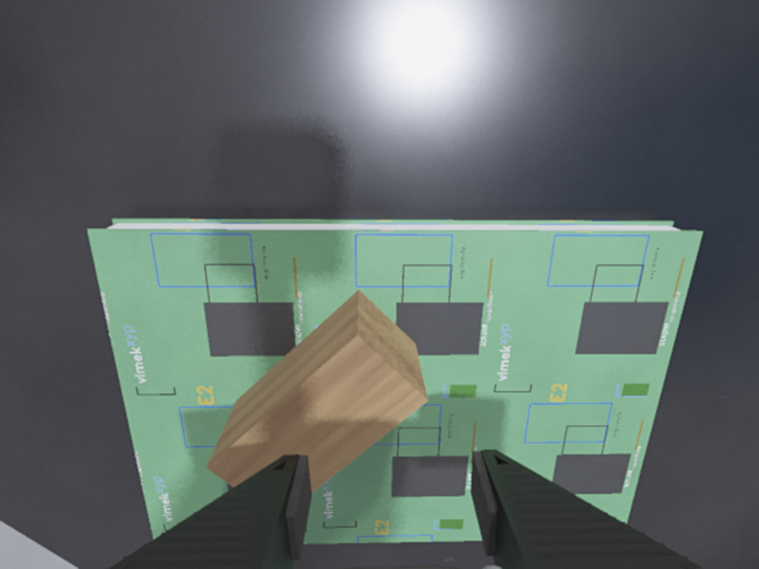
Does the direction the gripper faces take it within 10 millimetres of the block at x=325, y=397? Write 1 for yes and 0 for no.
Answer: 0
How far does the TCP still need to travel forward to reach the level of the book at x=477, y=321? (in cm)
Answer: Roughly 4.8 centimetres.
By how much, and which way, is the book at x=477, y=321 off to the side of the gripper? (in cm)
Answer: For the book at x=477, y=321: 3.3 centimetres to the right.
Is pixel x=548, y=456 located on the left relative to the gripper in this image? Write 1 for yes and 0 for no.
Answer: 0
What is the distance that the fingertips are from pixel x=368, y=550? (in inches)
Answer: I'd put it at 4.9 inches.
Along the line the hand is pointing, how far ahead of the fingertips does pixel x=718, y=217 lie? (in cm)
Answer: About 6.7 centimetres along the axis.
